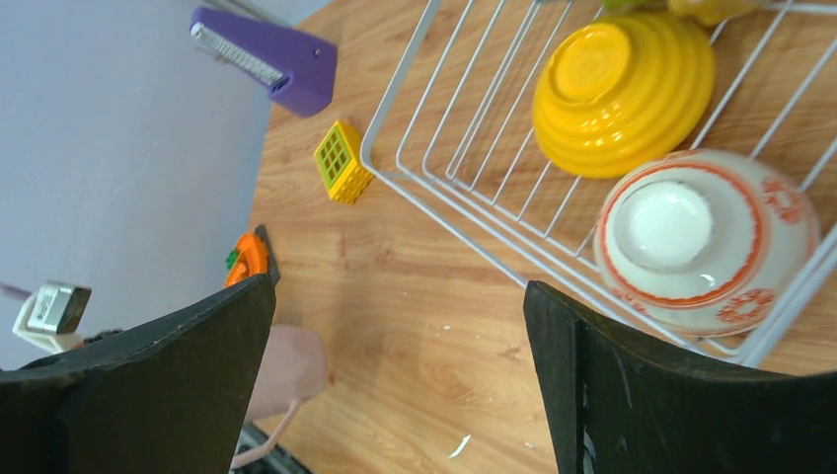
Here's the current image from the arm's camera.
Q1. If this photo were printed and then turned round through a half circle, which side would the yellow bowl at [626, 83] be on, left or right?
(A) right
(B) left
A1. B

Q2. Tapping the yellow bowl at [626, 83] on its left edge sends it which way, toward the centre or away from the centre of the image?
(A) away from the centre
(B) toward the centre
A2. A

